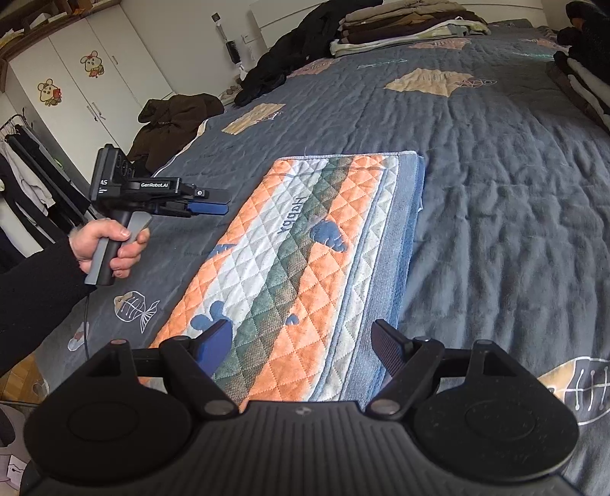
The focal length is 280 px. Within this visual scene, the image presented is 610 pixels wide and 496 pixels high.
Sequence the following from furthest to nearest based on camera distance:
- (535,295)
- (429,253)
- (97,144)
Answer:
(97,144)
(429,253)
(535,295)

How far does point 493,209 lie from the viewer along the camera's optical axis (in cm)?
24.0

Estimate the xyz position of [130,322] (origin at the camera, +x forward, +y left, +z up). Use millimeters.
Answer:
(356, 252, -96)

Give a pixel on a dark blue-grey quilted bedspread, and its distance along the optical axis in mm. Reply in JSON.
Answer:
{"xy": [495, 214], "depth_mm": 235}

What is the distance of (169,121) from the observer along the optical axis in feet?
3.659

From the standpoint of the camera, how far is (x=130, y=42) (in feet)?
5.153

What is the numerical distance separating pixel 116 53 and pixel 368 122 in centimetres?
241.1

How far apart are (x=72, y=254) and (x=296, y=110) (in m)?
0.595

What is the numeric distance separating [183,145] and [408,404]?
1.237m

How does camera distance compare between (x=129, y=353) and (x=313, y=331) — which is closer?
(x=129, y=353)

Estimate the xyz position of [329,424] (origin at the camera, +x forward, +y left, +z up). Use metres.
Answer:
(0.052, -0.006, -0.035)

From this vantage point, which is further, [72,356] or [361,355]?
[72,356]

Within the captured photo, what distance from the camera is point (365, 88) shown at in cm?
60.9

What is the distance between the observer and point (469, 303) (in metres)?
0.199

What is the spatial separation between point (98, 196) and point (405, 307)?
1.182 feet

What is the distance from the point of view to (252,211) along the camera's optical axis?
374 mm

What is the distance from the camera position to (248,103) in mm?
994

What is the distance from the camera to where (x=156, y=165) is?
3.593ft
